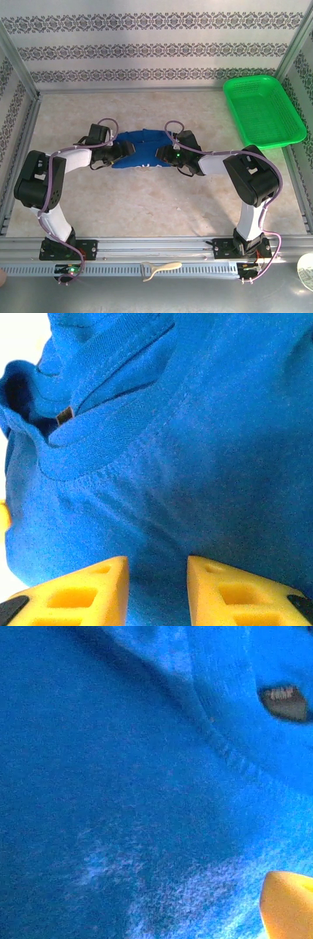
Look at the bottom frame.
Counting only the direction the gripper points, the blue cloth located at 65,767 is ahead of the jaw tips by 5 millimetres.
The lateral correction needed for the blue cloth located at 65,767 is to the left.
